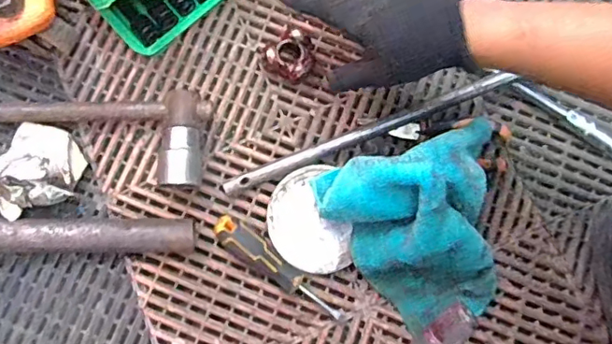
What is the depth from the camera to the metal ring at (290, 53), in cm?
56.6
